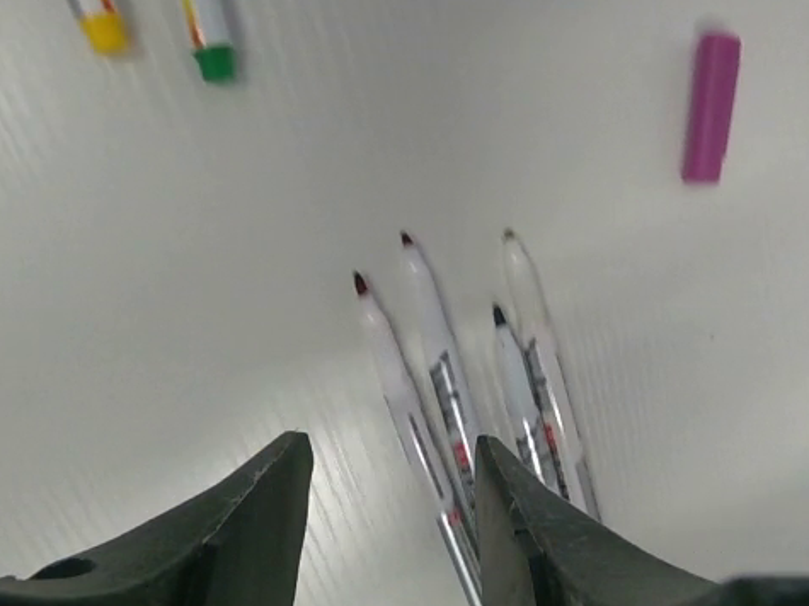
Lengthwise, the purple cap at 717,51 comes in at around 4 cm.
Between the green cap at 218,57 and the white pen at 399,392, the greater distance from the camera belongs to the white pen.
